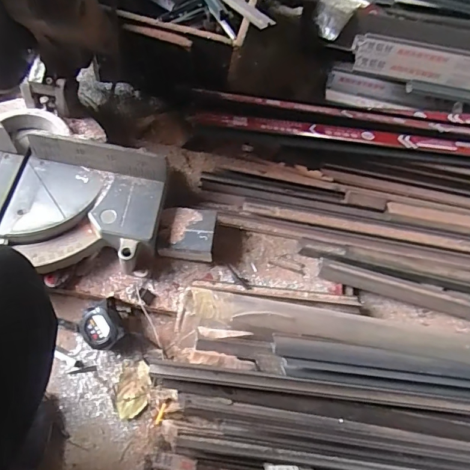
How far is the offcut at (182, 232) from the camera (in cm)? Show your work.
Edge pixels: (157, 235), (214, 235)
True size ≈ 9.7 cm
Apparent size = 214 − 157 = 57 px
Focal length ≈ 420 px
Distance from the camera = focal length × true size ÷ apparent size = 420 × 9.7 ÷ 57 = 71.5 cm
